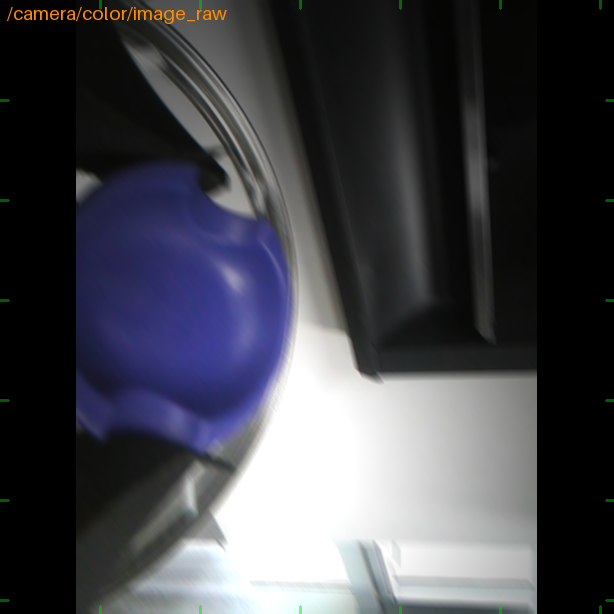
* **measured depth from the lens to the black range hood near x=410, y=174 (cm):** 40.0
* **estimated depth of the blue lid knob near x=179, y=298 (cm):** 10.7
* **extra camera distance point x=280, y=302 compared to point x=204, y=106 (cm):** 2.8
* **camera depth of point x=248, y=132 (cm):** 21.1
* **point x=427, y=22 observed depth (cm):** 34.6
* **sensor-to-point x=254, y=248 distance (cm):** 11.7
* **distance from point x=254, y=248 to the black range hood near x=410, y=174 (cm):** 31.2
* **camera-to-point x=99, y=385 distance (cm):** 9.4
